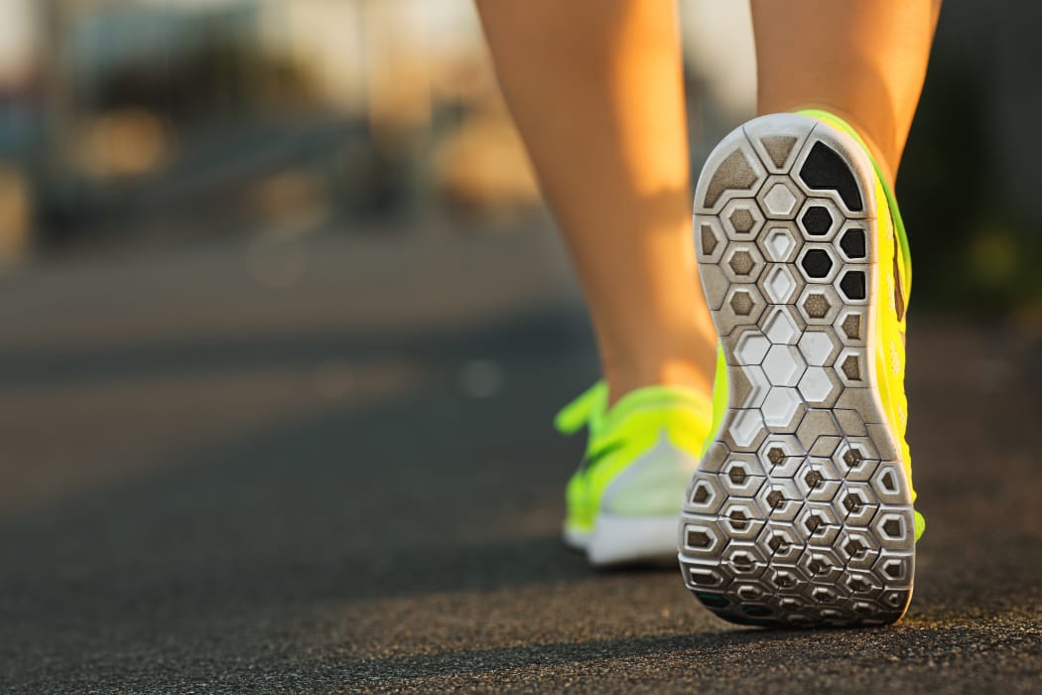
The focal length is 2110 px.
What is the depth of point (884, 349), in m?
0.980
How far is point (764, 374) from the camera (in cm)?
98.6
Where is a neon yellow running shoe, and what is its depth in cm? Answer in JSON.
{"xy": [800, 382], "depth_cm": 98.2}
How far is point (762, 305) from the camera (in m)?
0.985
